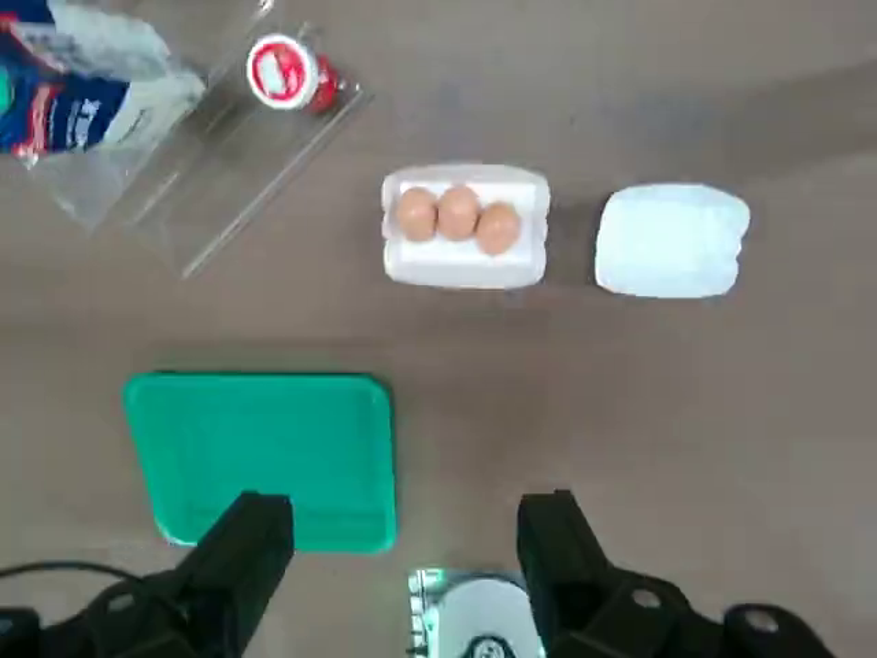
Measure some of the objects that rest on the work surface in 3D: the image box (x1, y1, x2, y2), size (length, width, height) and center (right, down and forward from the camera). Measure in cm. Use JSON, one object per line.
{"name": "white food container", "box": [382, 163, 551, 289], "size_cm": [16.9, 12.3, 2.9], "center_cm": [2.9, -10.8, 56.2]}

